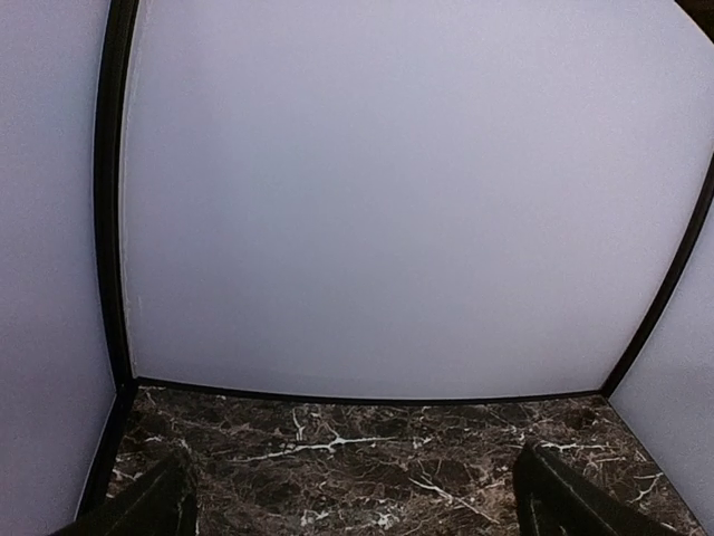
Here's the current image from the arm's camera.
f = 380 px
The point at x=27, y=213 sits 28 centimetres from the camera.
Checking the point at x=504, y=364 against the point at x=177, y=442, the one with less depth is the point at x=177, y=442.
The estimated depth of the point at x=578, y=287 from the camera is 70 centimetres.
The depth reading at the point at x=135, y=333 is 58 centimetres.
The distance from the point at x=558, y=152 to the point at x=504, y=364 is 45 centimetres.
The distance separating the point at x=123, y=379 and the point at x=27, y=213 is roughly 41 centimetres.
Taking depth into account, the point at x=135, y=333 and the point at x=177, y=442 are 20 centimetres apart.
